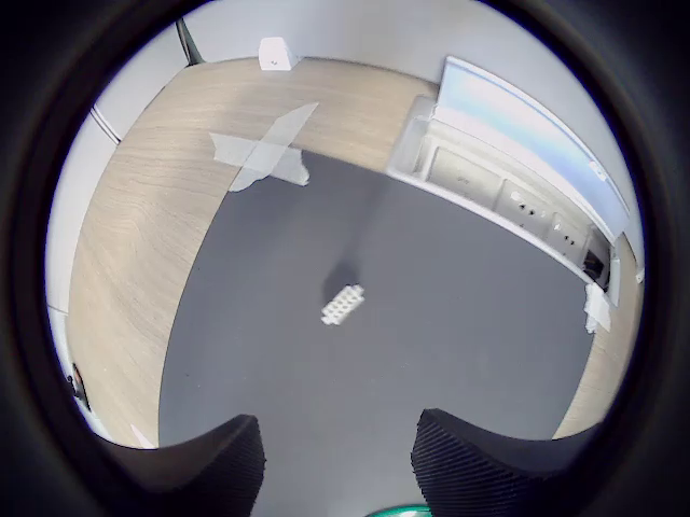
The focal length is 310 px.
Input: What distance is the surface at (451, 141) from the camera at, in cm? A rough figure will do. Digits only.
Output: 27
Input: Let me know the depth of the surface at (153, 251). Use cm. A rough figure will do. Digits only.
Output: 23
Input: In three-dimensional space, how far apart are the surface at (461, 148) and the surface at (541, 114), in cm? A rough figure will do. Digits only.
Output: 12
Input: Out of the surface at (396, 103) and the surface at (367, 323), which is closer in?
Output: surface at (367, 323)
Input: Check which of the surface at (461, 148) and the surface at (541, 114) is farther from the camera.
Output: surface at (461, 148)
